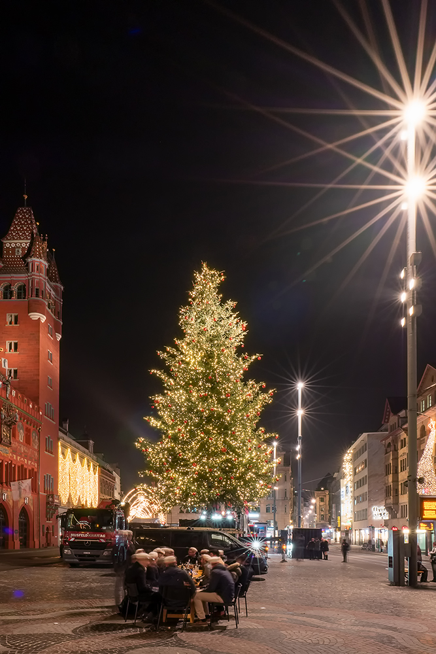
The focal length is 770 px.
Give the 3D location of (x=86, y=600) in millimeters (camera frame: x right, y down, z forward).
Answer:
(-3025, 6283, 17625)

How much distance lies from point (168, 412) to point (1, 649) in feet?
88.7

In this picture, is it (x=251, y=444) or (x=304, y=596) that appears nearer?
(x=304, y=596)

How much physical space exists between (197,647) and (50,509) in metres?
64.0

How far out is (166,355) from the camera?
3834cm

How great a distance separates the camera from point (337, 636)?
12297mm

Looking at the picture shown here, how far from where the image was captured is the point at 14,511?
59.7 metres

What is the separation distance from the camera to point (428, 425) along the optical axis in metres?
70.2

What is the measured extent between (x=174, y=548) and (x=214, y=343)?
15.0m

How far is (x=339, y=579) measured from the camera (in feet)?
88.1

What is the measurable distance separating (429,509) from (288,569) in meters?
11.2

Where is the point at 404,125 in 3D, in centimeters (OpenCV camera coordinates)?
(572, -617, 2352)

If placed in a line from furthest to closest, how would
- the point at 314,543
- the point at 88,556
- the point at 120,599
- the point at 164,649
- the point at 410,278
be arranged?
the point at 314,543 → the point at 88,556 → the point at 410,278 → the point at 120,599 → the point at 164,649

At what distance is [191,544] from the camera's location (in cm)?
2586

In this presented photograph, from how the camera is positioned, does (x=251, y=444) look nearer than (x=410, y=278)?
No

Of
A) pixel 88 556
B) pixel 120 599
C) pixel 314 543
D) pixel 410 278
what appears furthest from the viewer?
pixel 314 543

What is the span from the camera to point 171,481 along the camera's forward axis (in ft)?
119

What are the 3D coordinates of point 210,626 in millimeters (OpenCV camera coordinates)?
(-135, 5160, 13211)

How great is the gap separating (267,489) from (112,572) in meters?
11.4

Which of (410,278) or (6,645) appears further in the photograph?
(410,278)

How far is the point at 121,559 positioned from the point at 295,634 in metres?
18.6

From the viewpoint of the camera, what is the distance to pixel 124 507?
42.2 metres

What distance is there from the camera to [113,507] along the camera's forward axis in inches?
1513
